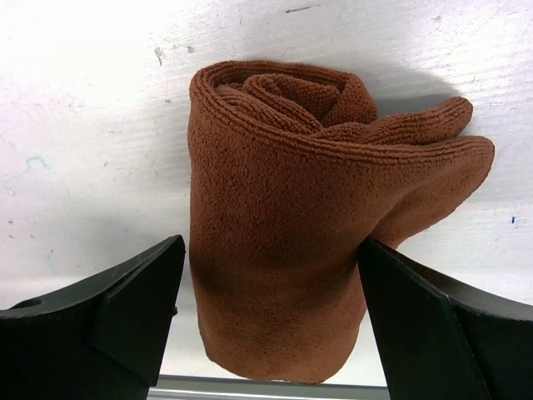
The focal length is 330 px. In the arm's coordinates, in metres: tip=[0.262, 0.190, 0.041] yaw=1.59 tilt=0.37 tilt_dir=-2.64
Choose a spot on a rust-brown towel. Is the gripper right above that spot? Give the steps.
Rust-brown towel: at (301, 175)
Spot straight below the gripper: (270, 244)
Offset right in the picture ≈ 0.015 m
Offset up in the picture ≈ 0.047 m
Picture right, in the arm's axes = (cos(yaw), sin(yaw)) = (cos(1.59), sin(1.59)) = (-0.019, 1.000)
Picture up, in the arm's axes = (-sin(yaw), cos(yaw)) = (-1.000, -0.019)
Move = offset right × picture right + offset up × picture up = 0.015 × (-0.019, 1.000) + 0.047 × (-1.000, -0.019) = (-0.047, 0.014) m
Goal = tip + move = (0.262, 0.190) + (-0.047, 0.014) = (0.215, 0.204) m
Length of the move = √((-0.047)² + 0.014²) = 0.049 m
Lined up (within 0.02 m)? 0.049 ≥ 0.02, so no
